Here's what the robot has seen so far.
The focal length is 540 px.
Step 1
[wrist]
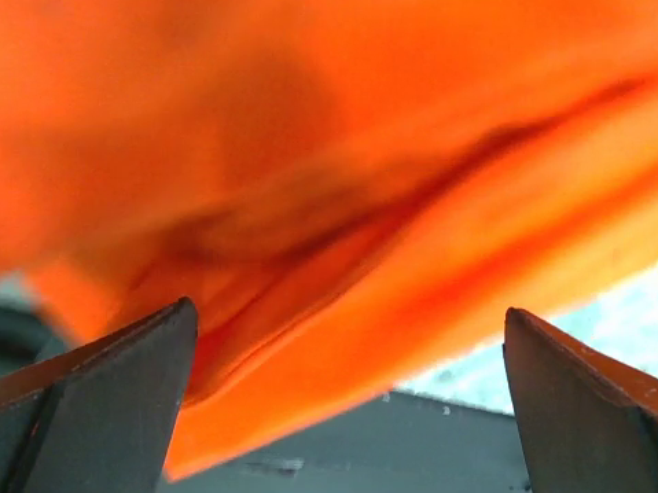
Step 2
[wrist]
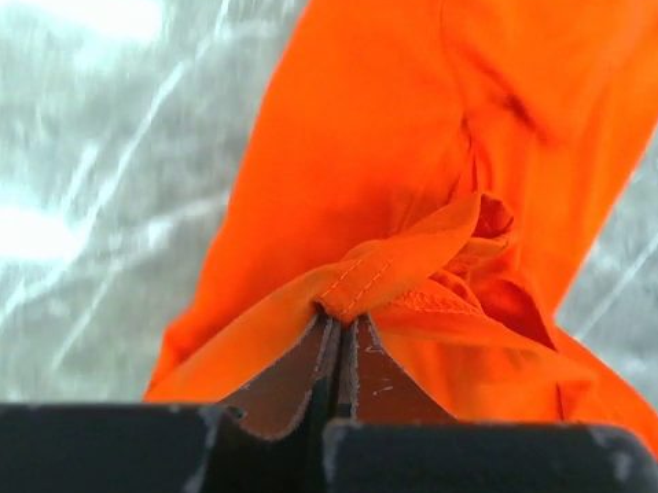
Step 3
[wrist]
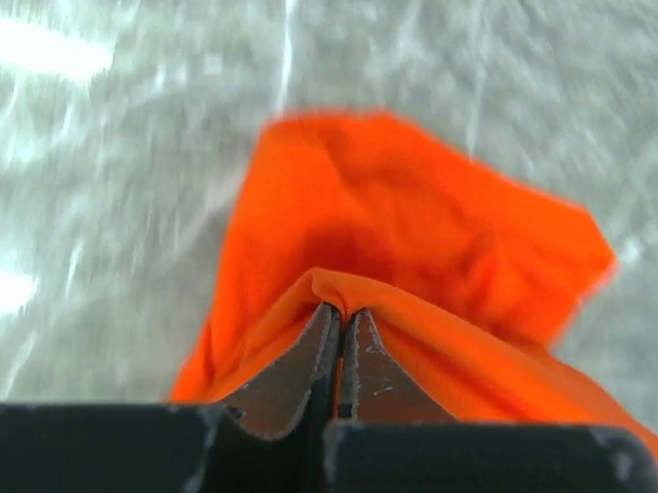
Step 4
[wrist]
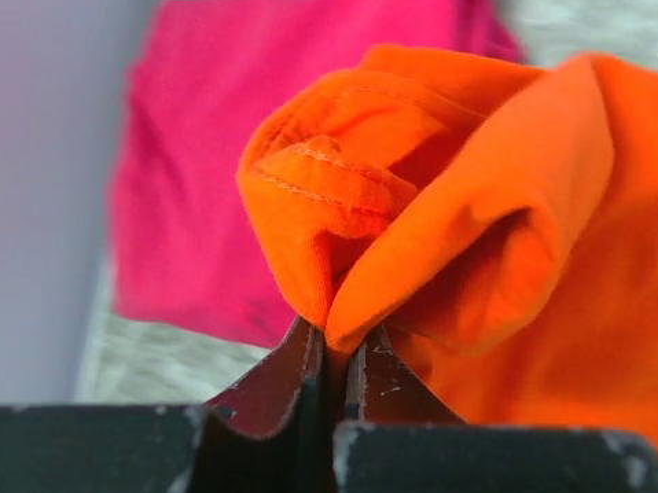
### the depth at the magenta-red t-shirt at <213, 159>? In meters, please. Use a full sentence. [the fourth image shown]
The magenta-red t-shirt at <213, 159> sits 0.320 m from the camera.

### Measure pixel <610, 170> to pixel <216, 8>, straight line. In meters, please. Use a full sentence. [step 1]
From pixel <610, 170> to pixel <216, 8> it is 0.135 m.

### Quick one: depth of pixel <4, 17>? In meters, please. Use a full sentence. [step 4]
Pixel <4, 17> lies at roughly 0.360 m from the camera.

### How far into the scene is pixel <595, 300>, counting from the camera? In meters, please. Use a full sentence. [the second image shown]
The z-distance from the camera to pixel <595, 300> is 0.344 m.

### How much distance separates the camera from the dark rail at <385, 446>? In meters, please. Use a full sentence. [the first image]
From the lens, the dark rail at <385, 446> is about 0.319 m away.

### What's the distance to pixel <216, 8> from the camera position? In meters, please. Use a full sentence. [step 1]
Relative to the camera, pixel <216, 8> sits at a depth of 0.118 m.

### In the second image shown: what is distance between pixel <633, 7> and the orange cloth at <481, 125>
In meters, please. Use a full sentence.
The direct distance between pixel <633, 7> and the orange cloth at <481, 125> works out to 0.106 m.

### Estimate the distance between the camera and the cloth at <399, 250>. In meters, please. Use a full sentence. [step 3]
The cloth at <399, 250> appears at a camera distance of 0.277 m.

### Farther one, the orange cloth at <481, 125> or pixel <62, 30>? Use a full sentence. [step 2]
Seen from the camera, of the orange cloth at <481, 125> and pixel <62, 30> the further one is the orange cloth at <481, 125>.

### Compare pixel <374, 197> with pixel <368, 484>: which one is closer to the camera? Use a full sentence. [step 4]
In the depth comparison of pixel <374, 197> and pixel <368, 484>, the closer one is pixel <368, 484>.

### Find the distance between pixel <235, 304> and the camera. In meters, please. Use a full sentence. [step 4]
The distance from the camera to pixel <235, 304> is 0.292 m.

